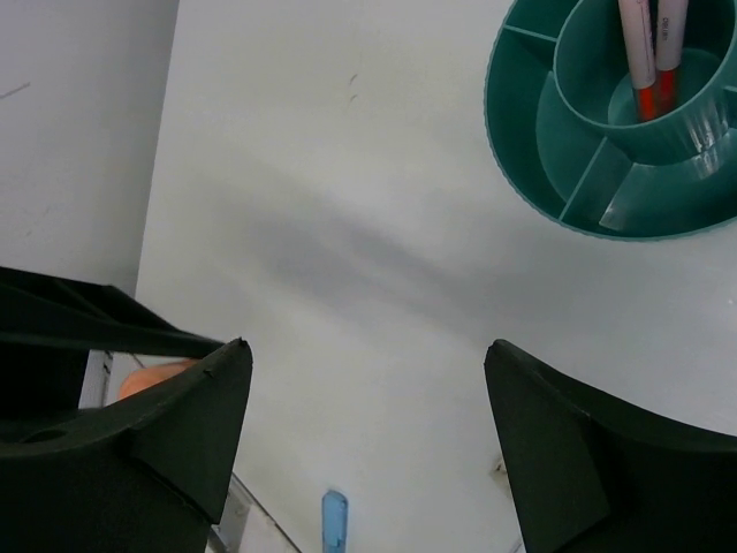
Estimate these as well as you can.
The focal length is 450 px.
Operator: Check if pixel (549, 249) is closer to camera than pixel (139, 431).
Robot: no
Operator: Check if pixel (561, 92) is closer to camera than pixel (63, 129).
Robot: yes
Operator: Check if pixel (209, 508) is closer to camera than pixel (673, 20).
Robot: yes
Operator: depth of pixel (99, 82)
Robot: around 63.7 centimeters
